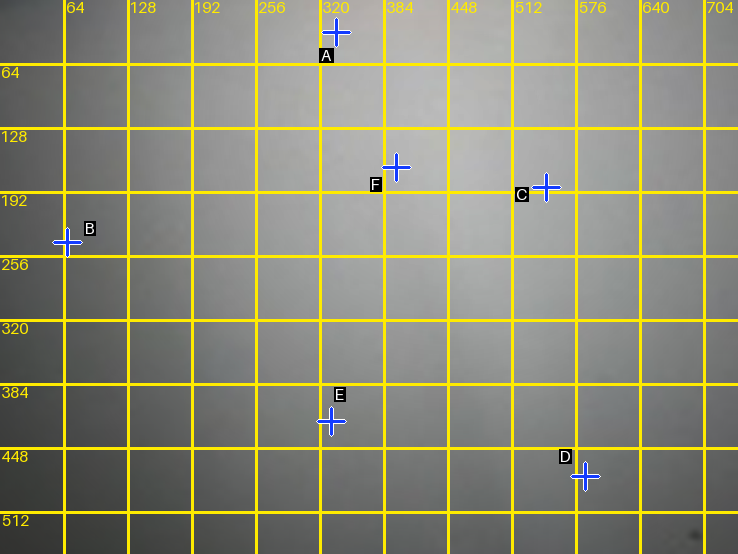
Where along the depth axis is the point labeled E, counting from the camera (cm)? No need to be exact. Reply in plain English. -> 22 centimetres.
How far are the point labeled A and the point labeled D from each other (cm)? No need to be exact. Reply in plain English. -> Just about 10 centimetres.
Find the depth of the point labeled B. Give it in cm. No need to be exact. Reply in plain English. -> Somewhere near 22 centimetres.
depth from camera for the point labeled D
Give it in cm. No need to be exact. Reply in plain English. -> 22 centimetres from the camera.
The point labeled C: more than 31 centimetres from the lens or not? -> no
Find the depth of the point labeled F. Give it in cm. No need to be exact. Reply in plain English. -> The camera is 23 centimetres from the point labeled F.
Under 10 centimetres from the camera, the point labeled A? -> no
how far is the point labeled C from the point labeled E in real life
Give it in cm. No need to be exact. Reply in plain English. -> Roughly 7 centimetres in a straight line.
